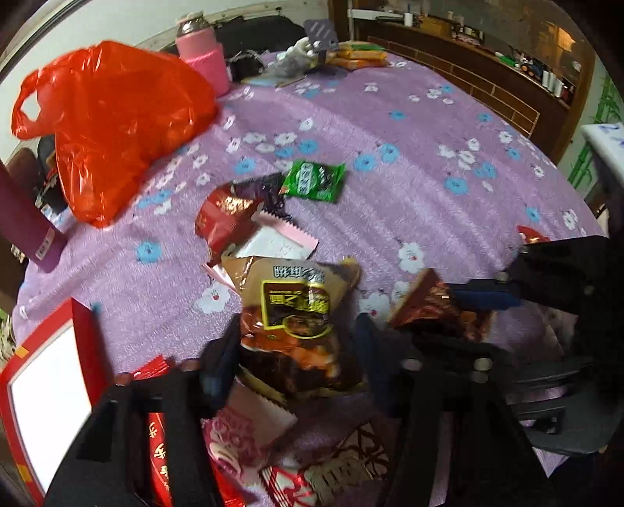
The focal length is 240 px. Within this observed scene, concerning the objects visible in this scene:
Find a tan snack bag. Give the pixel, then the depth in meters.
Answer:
(296, 316), 0.103 meters

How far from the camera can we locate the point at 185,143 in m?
0.262

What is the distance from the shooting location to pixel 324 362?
96 mm

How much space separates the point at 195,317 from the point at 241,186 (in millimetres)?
103

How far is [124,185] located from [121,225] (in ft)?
0.156

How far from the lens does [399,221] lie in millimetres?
176

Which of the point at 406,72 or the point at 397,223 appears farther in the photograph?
the point at 406,72

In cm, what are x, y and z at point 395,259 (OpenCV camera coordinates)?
(6.6, 0.3, 16.0)

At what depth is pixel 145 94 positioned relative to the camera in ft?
0.649

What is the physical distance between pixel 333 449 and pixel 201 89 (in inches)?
15.55

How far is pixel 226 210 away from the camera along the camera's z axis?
0.480 ft

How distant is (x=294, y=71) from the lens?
34.8 centimetres

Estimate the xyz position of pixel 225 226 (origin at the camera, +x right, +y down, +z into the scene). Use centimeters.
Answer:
(-4.7, -1.8, 14.3)

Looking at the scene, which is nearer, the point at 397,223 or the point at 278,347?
the point at 278,347

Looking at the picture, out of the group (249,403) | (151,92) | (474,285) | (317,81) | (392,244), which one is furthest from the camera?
(317,81)

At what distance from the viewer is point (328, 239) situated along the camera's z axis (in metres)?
0.173

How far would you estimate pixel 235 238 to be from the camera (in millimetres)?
146

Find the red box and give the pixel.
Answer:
(42, 385)

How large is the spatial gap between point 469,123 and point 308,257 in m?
0.319
